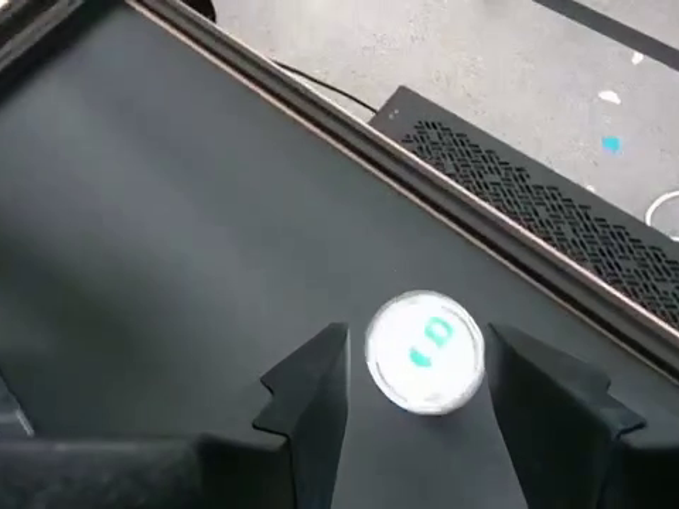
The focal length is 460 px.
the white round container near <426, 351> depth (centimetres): 20.4
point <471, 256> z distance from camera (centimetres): 35.5
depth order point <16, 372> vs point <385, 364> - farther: point <16, 372>
